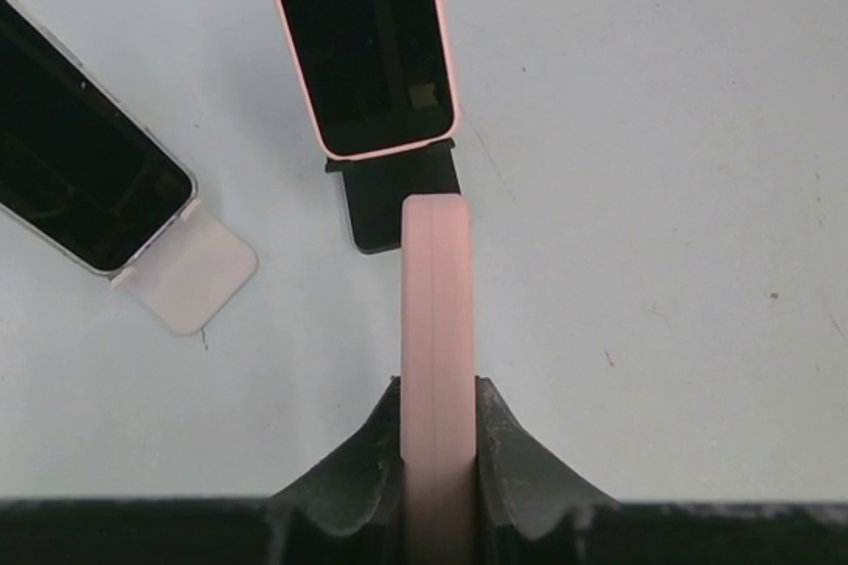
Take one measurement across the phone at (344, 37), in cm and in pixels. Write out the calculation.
True size ≈ 7.3 cm
Edge pixels: (291, 46), (442, 21)
Apparent size = √((442 − 291)² + (46 − 21)²) = 153 px
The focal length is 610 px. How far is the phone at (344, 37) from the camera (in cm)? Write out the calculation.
Depth = focal length × true size ÷ apparent size = 610 × 7.3 ÷ 153 = 29.1 cm
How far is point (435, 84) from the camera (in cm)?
30.5
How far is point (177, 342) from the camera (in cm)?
36.4
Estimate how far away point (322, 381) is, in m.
0.351
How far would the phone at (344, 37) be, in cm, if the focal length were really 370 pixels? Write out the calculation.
Depth = focal length × true size ÷ apparent size = 370 × 7.3 ÷ 153 = 17.7 cm
